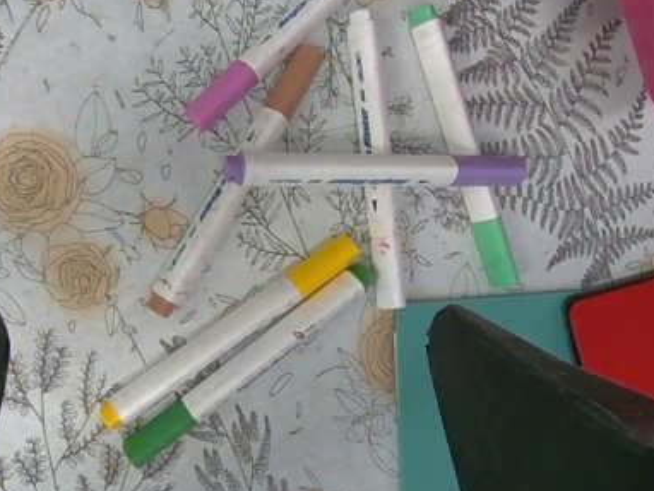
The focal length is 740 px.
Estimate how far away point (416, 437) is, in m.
0.32
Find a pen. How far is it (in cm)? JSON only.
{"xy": [166, 428], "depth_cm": 29.2}
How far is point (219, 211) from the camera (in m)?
0.29
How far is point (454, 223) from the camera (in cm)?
31.8
